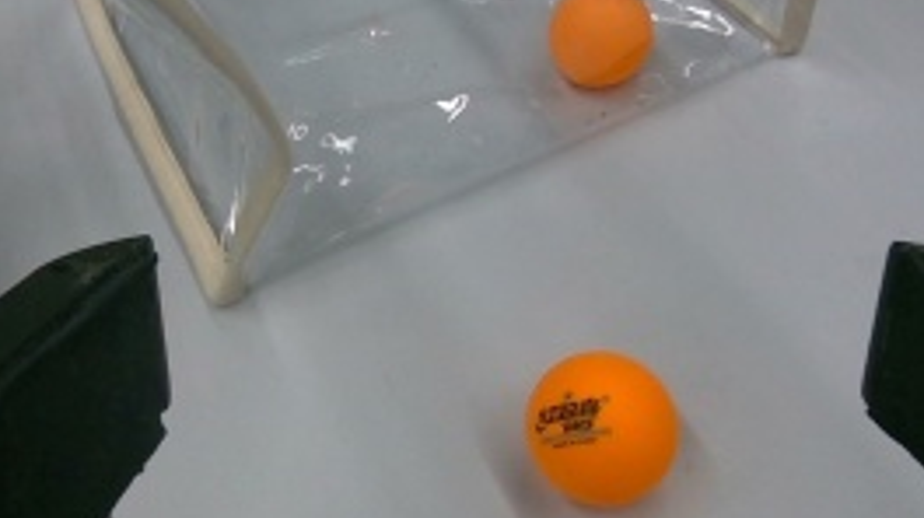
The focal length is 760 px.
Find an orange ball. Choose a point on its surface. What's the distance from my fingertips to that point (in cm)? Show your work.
Where the fingertips would meet: pixel (510, 267), depth ≈ 11.2 cm
Orange ball: pixel (596, 414), depth ≈ 18.6 cm
Forward = object depth - fingertip depth = 18.6 - 11.2 = 7.4 cm
Right of the fingertips ≈ 2.7 cm
Down from the fingertips ≈ 4.0 cm
Distance = √(forward² + right² + down²) = √(7.4² + 2.7² + 4.0²) = 8.8 cm
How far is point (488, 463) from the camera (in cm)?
21.8
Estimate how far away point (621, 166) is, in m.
0.28
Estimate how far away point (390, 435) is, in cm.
22.4
